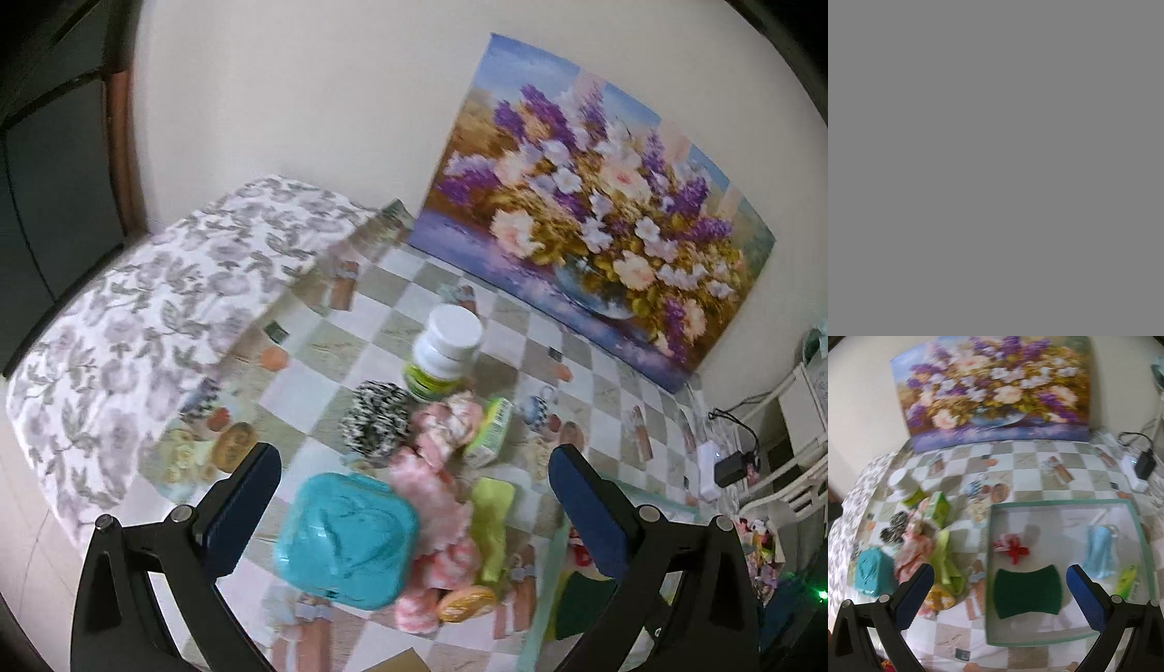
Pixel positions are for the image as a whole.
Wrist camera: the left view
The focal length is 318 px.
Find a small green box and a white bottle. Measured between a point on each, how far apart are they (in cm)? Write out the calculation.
Small green box: pixel (491, 432), depth ~ 28.5 cm
White bottle: pixel (441, 358), depth ~ 28.1 cm
Gap in the image plane ~ 8.4 cm
Depth gap = 28.5 - 28.1 = 0.4 cm
Straight-line distance = sqrt(gap in the image plane**2 + depth gap**2) = sqrt(8.4**2 + 0.4**2) = 8.4 cm
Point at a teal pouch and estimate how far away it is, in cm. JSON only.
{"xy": [348, 540], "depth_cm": 16.5}
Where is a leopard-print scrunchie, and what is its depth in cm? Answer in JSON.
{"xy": [374, 425], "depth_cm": 26.5}
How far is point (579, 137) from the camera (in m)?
0.33
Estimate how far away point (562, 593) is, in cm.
21.1
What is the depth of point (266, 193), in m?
0.53
